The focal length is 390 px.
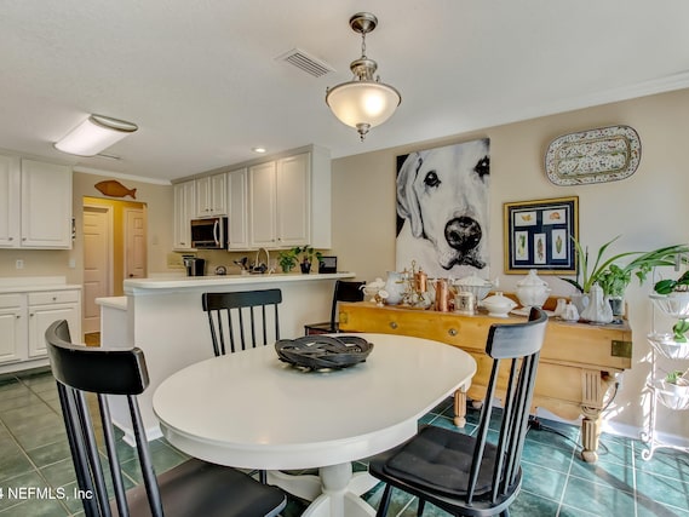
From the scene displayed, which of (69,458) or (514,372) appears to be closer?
(514,372)

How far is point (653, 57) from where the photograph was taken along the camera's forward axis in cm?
213

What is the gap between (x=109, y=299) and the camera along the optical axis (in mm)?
2807

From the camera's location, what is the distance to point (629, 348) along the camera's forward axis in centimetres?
198

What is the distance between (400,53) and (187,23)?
3.54ft

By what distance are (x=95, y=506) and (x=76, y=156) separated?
4340 mm

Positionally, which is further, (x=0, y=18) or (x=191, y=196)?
(x=191, y=196)

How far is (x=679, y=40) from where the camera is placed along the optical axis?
1.97 m

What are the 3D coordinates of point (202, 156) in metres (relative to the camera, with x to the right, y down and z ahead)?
(-1.56, -1.12, 4.25)

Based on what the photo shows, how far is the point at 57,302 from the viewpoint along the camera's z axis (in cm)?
421

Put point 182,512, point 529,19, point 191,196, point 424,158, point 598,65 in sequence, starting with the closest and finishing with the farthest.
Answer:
point 182,512, point 529,19, point 598,65, point 424,158, point 191,196

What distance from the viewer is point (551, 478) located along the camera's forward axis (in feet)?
6.72

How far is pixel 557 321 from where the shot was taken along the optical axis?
2258 mm

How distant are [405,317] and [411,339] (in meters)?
0.69

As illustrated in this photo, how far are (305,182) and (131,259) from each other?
12.9ft

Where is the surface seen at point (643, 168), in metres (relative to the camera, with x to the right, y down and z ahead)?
(1.91, -0.57, 2.46)

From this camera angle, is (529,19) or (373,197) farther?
(373,197)

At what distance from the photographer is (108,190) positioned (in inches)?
196

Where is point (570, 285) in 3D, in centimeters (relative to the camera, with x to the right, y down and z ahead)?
(160, 19, 271)

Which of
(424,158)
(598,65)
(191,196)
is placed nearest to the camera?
(598,65)

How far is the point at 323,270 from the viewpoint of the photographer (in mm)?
4052

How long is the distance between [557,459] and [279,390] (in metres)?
1.91

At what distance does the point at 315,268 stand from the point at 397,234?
1109 mm
